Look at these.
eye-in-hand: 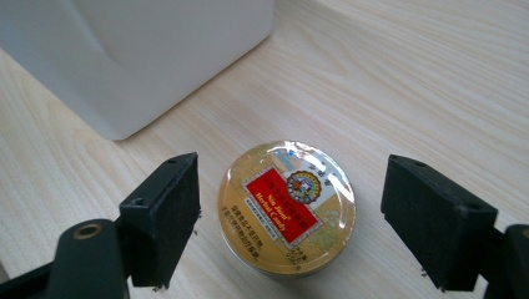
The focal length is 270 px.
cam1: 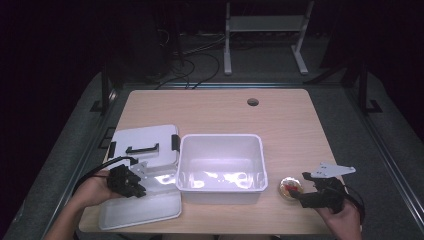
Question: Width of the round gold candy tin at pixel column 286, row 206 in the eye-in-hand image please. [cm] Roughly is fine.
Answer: 7

